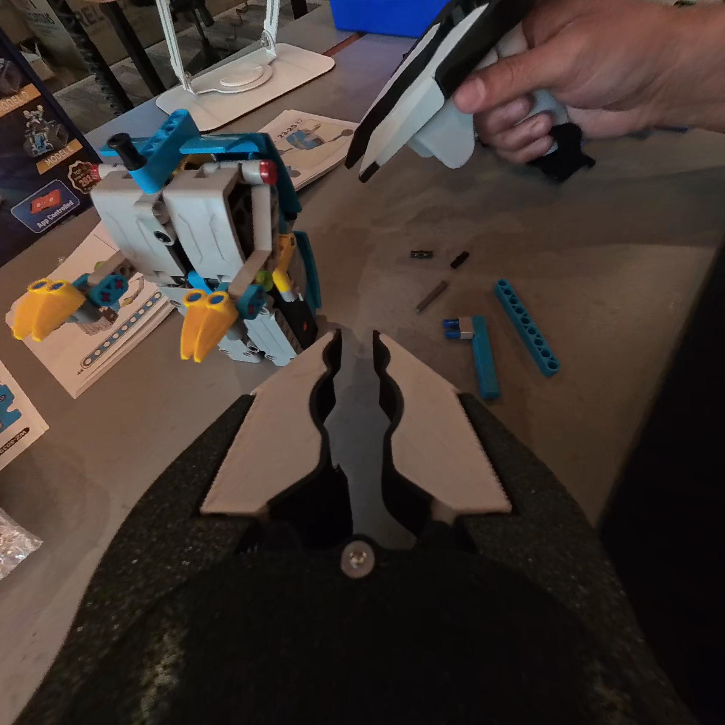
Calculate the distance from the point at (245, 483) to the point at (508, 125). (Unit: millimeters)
275 mm
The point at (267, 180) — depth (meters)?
0.112 m
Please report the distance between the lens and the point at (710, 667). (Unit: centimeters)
9.9 cm
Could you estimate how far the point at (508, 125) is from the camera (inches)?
8.4 in
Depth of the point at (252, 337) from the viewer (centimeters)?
17.0 cm
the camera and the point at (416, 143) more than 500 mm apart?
no
